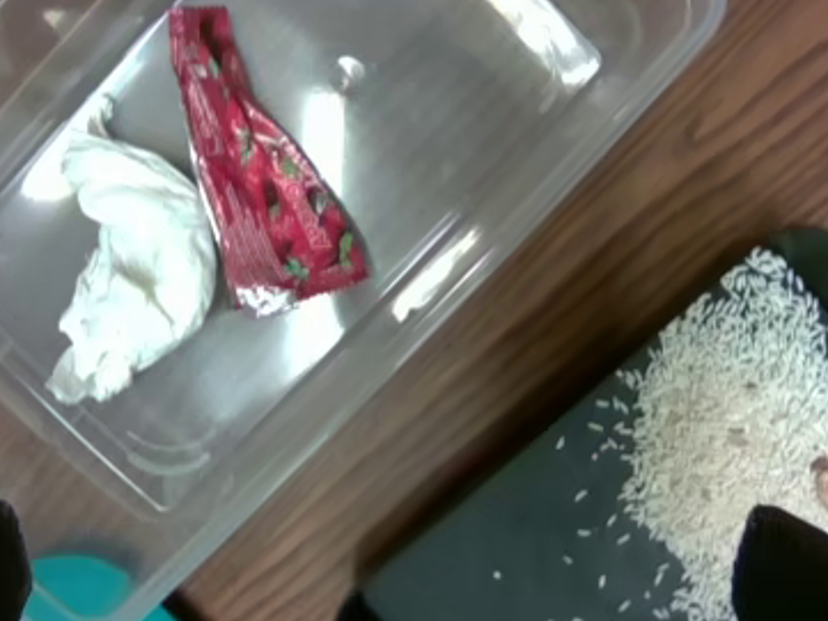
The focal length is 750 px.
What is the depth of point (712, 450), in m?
0.34
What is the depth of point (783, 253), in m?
0.33
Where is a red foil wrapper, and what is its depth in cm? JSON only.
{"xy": [294, 260], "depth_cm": 31.3}
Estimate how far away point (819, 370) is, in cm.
33.6
